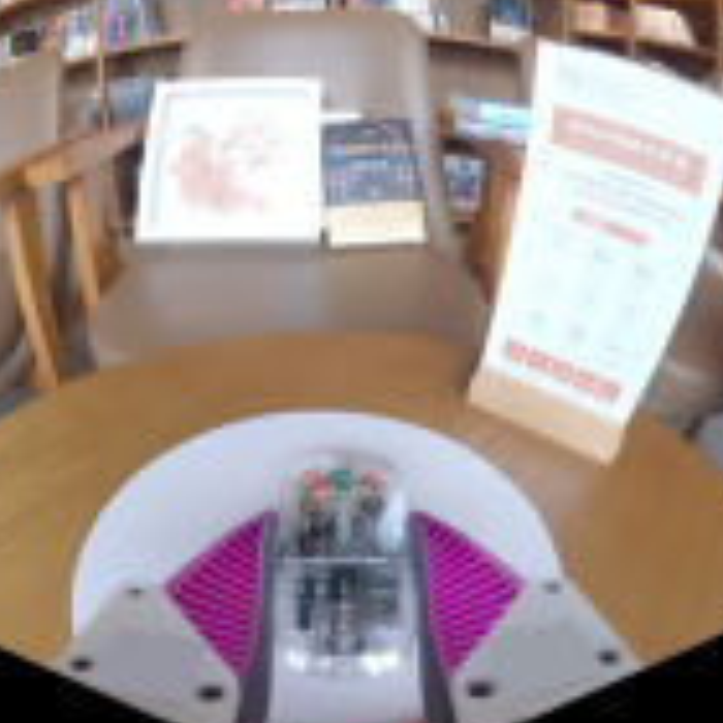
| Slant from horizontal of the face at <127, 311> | 1 degree |
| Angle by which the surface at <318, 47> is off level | 63 degrees |
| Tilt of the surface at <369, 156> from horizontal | 52 degrees |
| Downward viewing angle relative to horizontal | 40 degrees |
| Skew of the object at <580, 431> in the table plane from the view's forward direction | 60 degrees |
